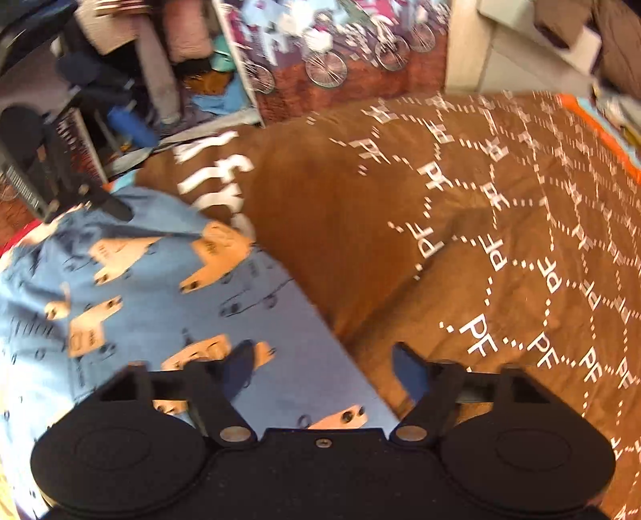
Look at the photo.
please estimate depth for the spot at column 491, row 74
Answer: 79.0 cm
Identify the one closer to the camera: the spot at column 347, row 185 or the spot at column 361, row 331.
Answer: the spot at column 361, row 331
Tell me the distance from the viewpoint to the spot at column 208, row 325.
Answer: 20.1 cm
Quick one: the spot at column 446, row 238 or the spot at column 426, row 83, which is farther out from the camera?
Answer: the spot at column 426, row 83
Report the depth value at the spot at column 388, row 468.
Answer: 4.7 cm
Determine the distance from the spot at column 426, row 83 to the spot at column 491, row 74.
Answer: 36.5 cm
